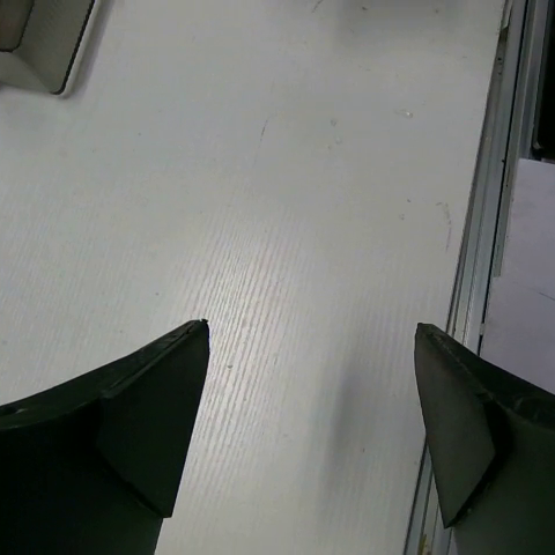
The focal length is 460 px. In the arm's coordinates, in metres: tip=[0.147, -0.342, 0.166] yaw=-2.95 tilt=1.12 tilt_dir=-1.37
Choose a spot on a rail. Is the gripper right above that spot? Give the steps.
Rail: pixel (487, 231)
Spot straight below the gripper: (322, 362)
Error right in the image ≈ 0.114 m
Error up in the image ≈ 0.089 m
Image right, in the arm's axes = (cos(yaw), sin(yaw)) = (cos(-2.95), sin(-2.95)) = (-0.982, -0.190)
Image up, in the arm's axes = (-sin(yaw), cos(yaw)) = (0.190, -0.982)
Move = error right × image right + error up × image up = 0.114 × (-0.982, -0.190) + 0.089 × (0.190, -0.982) = (-0.095, -0.109) m
New position = tip + move = (0.147, -0.342) + (-0.095, -0.109) = (0.052, -0.451) m
Length of the move = √((-0.095)² + (-0.109)²) = 0.145 m
Lined up (within 0.02 m)? 0.145 ≥ 0.02, so no
